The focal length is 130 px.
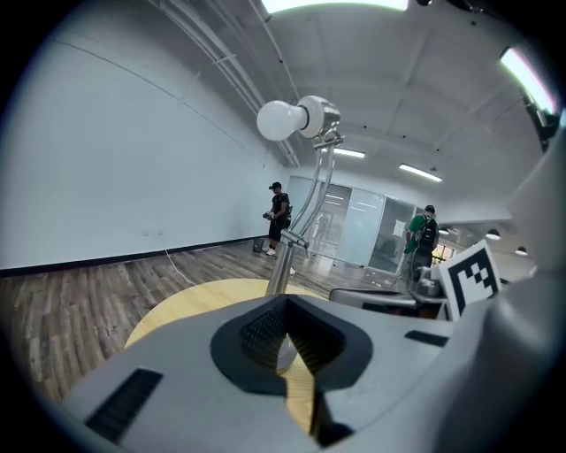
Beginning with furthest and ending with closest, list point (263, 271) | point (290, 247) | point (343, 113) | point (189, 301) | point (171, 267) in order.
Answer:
point (343, 113)
point (263, 271)
point (171, 267)
point (189, 301)
point (290, 247)

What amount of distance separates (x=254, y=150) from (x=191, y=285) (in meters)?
3.02

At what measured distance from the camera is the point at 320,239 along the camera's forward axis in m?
4.37

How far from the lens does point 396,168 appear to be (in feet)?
11.22

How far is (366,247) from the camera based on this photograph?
3.88 meters

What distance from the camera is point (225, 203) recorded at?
2.57 metres

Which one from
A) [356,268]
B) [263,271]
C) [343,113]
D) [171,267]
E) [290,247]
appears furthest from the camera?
[356,268]

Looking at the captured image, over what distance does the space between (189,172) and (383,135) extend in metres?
4.43

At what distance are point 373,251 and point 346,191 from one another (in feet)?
7.09

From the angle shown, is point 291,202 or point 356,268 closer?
point 356,268

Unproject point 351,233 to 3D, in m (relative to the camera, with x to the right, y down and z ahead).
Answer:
(2.139, 0.176, 4.039)

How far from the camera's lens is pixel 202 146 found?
1.72 metres

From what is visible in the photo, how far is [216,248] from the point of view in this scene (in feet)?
8.16

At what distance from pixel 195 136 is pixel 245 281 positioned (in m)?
2.26

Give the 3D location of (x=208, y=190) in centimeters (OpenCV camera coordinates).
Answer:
(-134.1, -64.8, 210.0)

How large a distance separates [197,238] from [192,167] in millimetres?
1201

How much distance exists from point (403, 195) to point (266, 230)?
4707mm

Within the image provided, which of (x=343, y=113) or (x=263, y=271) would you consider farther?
(x=343, y=113)

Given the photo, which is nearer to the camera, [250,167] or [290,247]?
[290,247]

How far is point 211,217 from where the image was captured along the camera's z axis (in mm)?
2325

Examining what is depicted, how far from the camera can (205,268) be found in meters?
1.67

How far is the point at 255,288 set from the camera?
0.45m

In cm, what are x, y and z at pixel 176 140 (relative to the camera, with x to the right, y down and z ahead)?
(-148.2, -119.6, 132.5)
